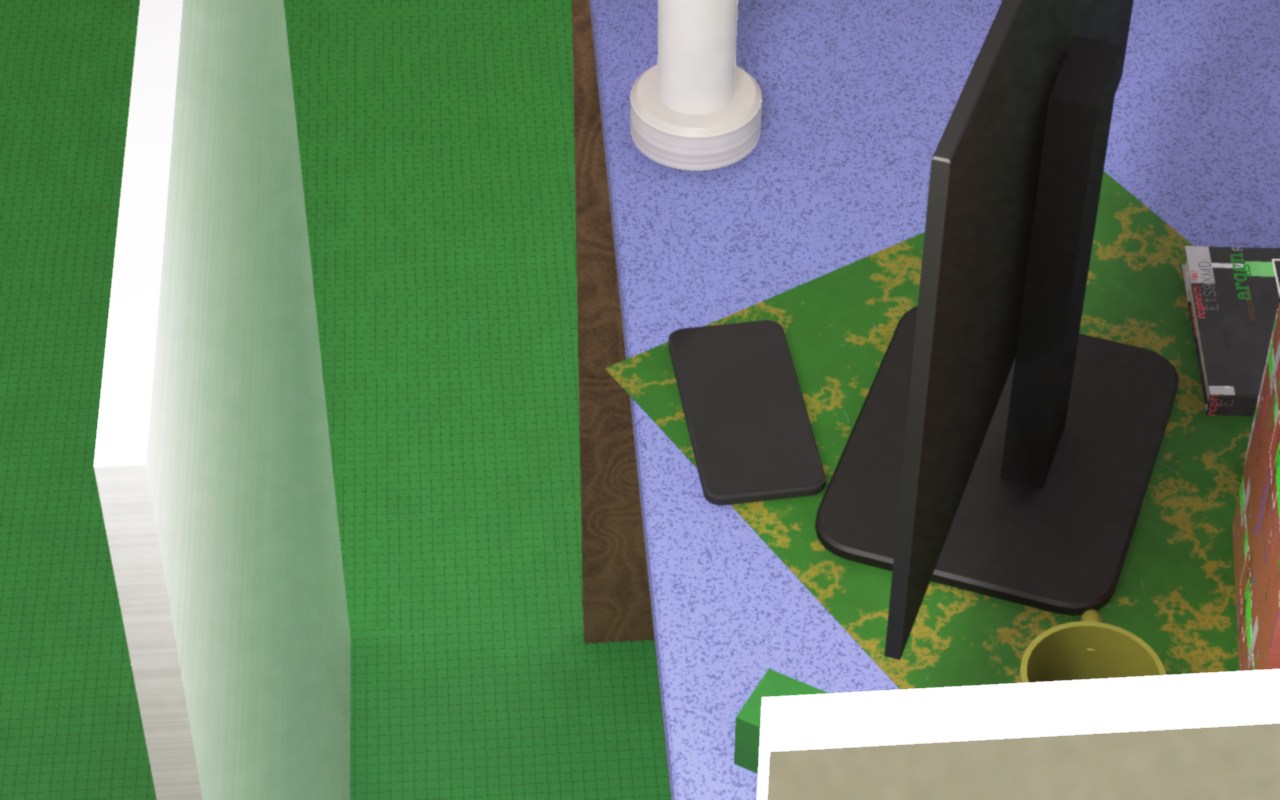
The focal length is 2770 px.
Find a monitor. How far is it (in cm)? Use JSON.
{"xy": [989, 312], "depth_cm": 136.8}
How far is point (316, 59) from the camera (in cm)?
312.6
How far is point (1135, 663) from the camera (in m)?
1.357
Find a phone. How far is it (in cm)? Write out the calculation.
Pixel: (745, 413)
Edges: (687, 426), (802, 398)
Apparent span = sqrt((802 - 687)^2 + (426 - 398)^2) = 118 px
Real span: about 7.1 cm
Depth = focal length * real span / apparent span = 2770 * 7.1 / 118 = 166.7 cm
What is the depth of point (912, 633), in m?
1.495
